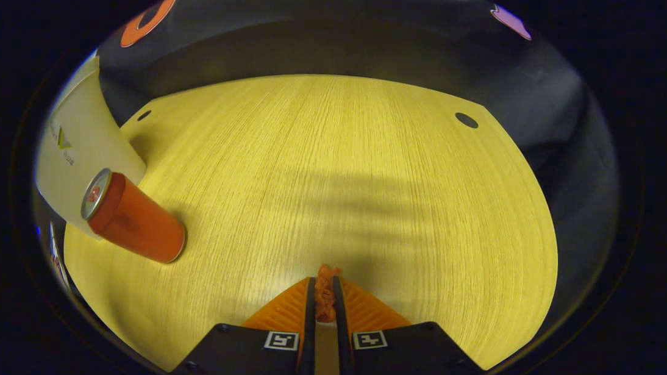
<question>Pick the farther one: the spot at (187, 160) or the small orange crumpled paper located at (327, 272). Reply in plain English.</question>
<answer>When the spot at (187, 160) and the small orange crumpled paper located at (327, 272) are compared by camera distance, the farther is the spot at (187, 160).</answer>
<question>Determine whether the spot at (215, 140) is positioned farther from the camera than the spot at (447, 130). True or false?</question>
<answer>False</answer>
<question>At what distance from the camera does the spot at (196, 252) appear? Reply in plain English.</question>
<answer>In this image, the depth of the spot at (196, 252) is roughly 14.8cm.</answer>
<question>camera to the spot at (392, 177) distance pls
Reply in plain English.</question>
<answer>The spot at (392, 177) appears at a camera distance of 20.9cm.</answer>
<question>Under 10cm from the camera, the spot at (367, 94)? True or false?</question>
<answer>False</answer>
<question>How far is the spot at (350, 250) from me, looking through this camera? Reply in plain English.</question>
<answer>The estimated depth of the spot at (350, 250) from the camera is 16.2cm.</answer>
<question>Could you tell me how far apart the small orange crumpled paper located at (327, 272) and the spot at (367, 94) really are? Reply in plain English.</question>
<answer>Between the small orange crumpled paper located at (327, 272) and the spot at (367, 94), the distance is 33.3cm.</answer>
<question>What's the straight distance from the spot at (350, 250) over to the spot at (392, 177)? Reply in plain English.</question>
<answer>The spot at (350, 250) and the spot at (392, 177) sit about 10.2cm from each other.</answer>
